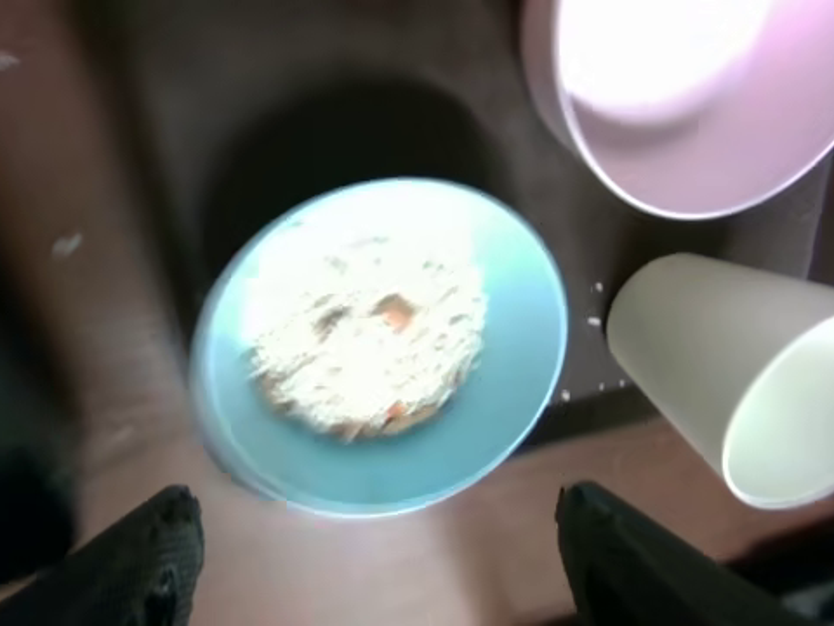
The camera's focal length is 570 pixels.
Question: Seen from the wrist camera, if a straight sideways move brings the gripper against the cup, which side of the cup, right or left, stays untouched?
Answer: right

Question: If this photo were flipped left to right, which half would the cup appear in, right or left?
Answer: left

